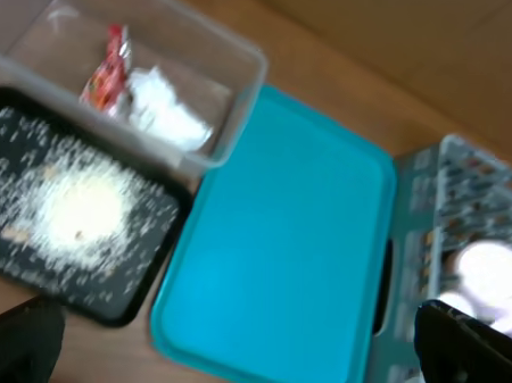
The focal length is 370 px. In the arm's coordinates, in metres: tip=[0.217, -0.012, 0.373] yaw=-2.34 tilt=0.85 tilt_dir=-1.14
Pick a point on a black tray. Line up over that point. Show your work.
Black tray: pixel (112, 313)
Going straight down, the gripper lands at: (115, 306)
Offset right in the picture ≈ -0.003 m
Offset up in the picture ≈ -0.007 m
Picture right, in the arm's axes = (cos(yaw), sin(yaw)) = (cos(-2.34), sin(-2.34)) = (-0.696, -0.718)
Picture up, in the arm's axes = (-sin(yaw), cos(yaw)) = (0.718, -0.696)
Move = offset right × picture right + offset up × picture up = -0.003 × (-0.696, -0.718) + (-0.007) × (0.718, -0.696) = (-0.003, 0.007) m
Goal = tip + move = (0.217, -0.012) + (-0.003, 0.007) = (0.214, -0.005) m
Distance to move = √((-0.003)² + 0.007²) = 0.008 m
Already lined up (within 0.02 m)? 0.008 < 0.02, so yes
